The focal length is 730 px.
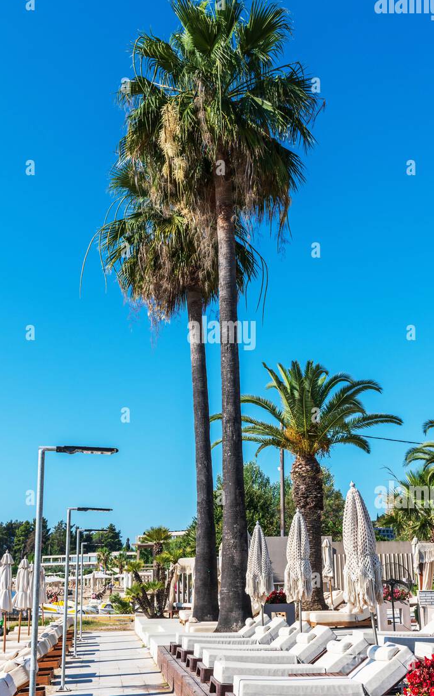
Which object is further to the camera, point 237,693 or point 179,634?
point 179,634

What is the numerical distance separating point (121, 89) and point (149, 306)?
5.76 meters

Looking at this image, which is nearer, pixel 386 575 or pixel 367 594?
pixel 367 594

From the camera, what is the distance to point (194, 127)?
52.8 ft

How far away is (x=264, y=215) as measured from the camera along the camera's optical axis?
56.6 feet

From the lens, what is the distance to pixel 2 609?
49.4 ft

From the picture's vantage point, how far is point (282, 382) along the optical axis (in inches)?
889

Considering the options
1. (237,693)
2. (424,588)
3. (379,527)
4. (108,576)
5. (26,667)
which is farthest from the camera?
(108,576)

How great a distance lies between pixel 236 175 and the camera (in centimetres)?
1633

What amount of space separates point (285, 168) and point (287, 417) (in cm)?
791

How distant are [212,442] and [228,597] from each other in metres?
8.78

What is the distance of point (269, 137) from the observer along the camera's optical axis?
16.5 meters

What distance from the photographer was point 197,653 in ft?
37.8

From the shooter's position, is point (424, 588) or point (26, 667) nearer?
point (26, 667)

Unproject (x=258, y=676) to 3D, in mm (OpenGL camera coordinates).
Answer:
(501, -3960, -8730)

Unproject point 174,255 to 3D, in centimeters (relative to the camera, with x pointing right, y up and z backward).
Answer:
(-113, 243, -1930)

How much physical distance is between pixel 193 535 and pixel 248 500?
7.55 metres

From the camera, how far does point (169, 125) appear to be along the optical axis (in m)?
16.0

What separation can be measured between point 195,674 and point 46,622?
24.5 meters

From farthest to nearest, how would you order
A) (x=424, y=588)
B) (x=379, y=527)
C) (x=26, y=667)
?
(x=379, y=527) → (x=424, y=588) → (x=26, y=667)

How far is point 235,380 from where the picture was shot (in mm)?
15495

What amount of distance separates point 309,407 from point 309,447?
3.85ft

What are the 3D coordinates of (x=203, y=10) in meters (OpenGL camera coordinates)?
(-0.30, 7.50, -16.42)
